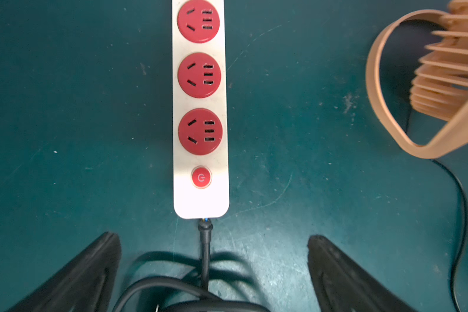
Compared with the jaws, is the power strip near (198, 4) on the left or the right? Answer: Going by the photo, left.
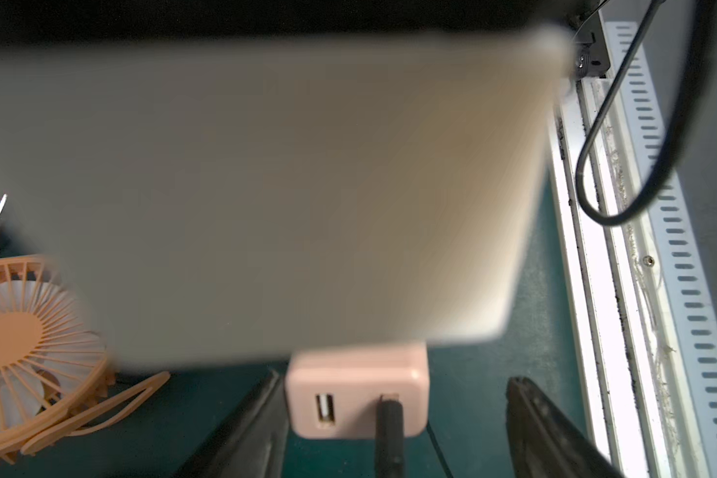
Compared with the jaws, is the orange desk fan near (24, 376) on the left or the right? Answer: Going by the photo, left.
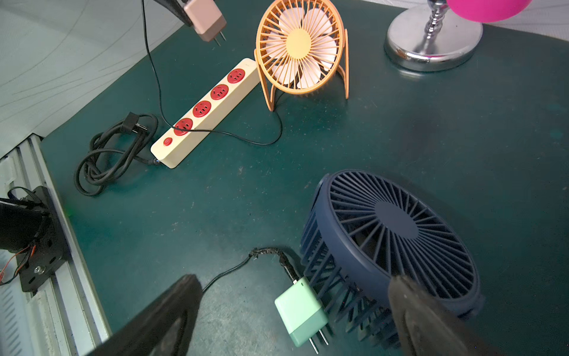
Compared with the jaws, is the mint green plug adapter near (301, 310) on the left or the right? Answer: Going by the photo, right.
